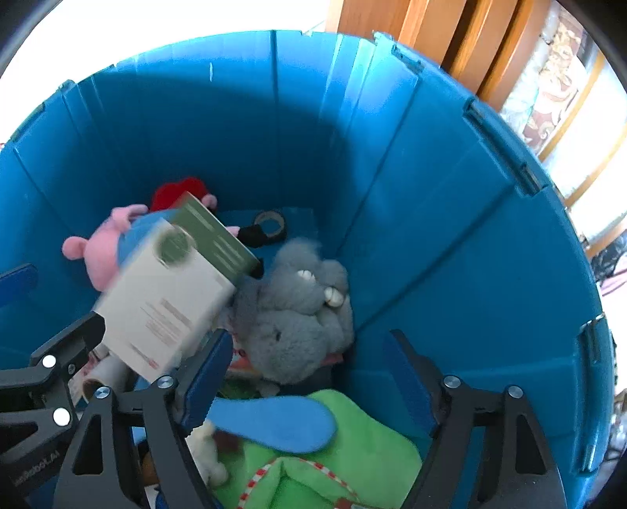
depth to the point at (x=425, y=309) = 5.7 inches
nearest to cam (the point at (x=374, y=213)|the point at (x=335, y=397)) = the point at (x=335, y=397)
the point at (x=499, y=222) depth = 3.4 inches
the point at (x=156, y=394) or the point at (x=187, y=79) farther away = the point at (x=187, y=79)
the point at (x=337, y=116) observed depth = 10.3 inches
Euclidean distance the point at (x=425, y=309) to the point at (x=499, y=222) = 3.0 inches
